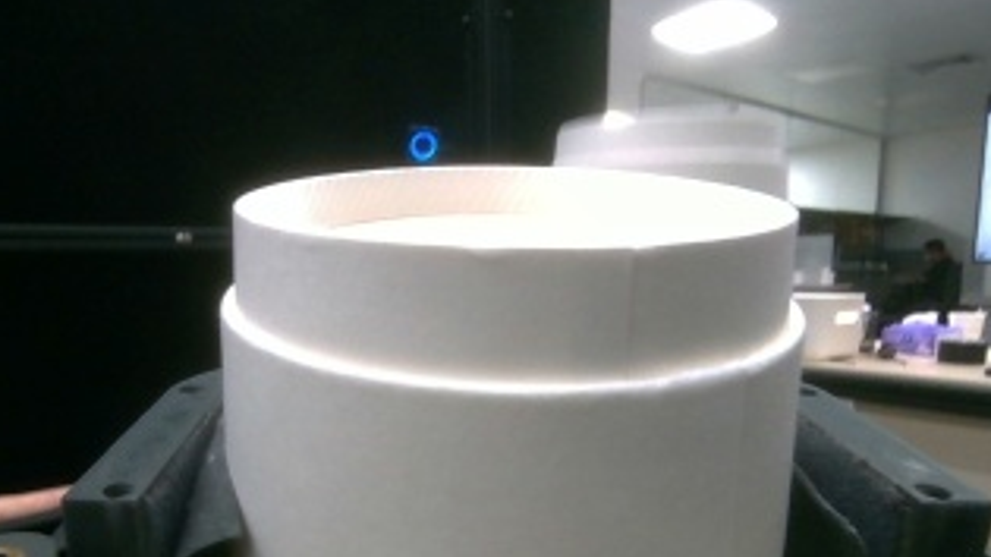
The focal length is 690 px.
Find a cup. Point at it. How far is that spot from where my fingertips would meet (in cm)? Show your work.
Where the fingertips would meet: pixel (477, 415), depth ~ 11.2 cm
Cup: pixel (514, 457), depth ~ 5.6 cm
Ahead = object depth - fingertip depth = 5.6 - 11.2 = -5.6 cm
Right of the fingertips ~ -0.2 cm
Down from the fingertips ~ -0.1 cm
Total distance = sqrt(ahead**2 + right**2 + down**2) = sqrt((-5.6)**2 + (-0.2)**2 + (-0.1)**2) = 5.6 cm
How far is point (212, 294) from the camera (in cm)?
127.4
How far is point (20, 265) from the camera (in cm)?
106.3
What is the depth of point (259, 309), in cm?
6.5
